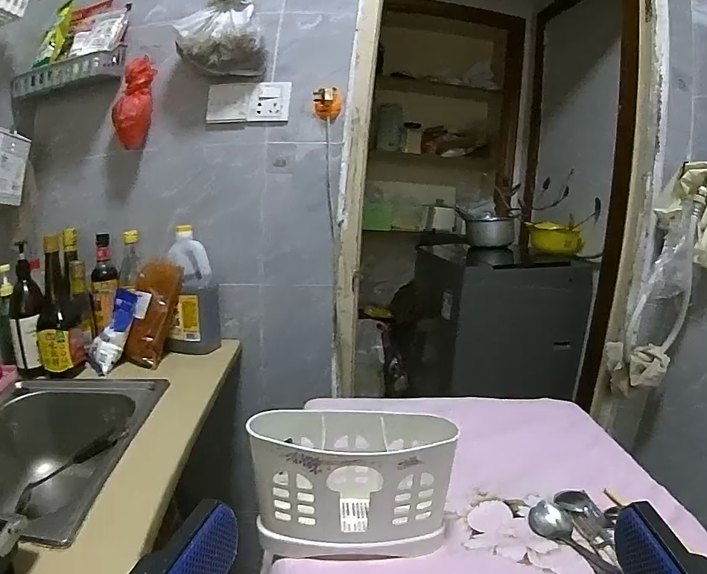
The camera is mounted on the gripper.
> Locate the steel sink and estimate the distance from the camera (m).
(39, 444), 0.7 metres
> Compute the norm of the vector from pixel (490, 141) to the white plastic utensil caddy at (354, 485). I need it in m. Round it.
2.2
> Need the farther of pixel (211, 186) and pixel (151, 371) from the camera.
pixel (211, 186)
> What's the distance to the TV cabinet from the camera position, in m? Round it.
TV cabinet not found
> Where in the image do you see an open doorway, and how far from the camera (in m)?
(494, 190), 2.2 metres
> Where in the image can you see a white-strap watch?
not in view
